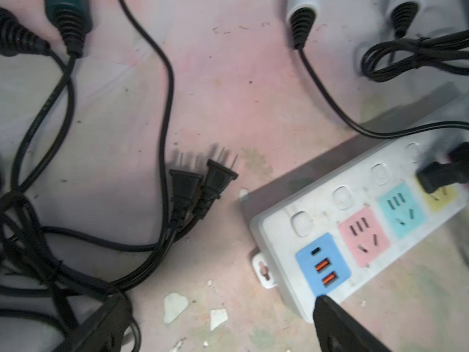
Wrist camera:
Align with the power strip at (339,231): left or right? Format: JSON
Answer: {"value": "right"}
